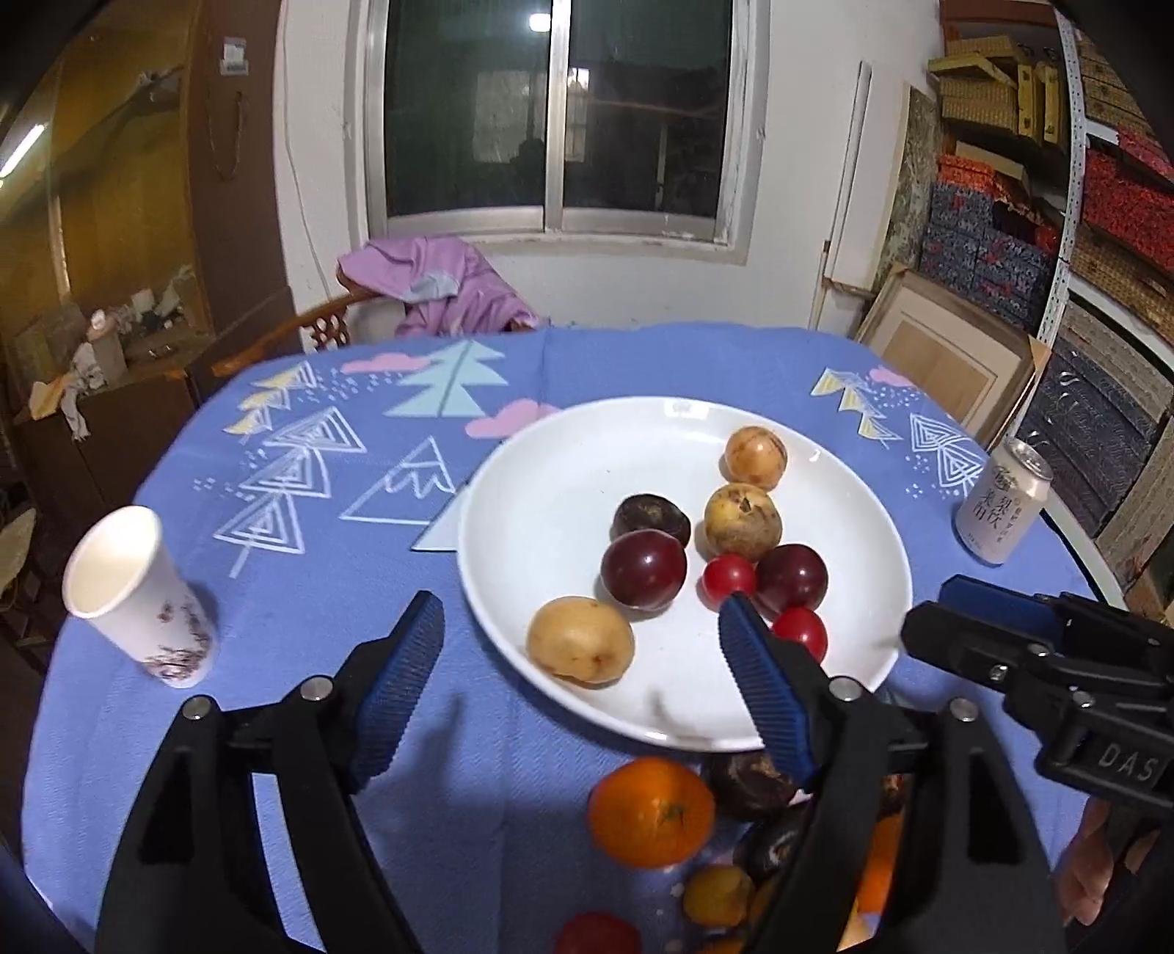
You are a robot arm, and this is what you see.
If the camera were pointing due north, would the red tomato @ (797,624) be east or west of the tan round fruit @ (580,637)?
Answer: East.
If I'm looking into the lens and want the red tomato @ (797,624) moved next to the tan round fruit @ (580,637), do I move it to my left or right?
Answer: Right.
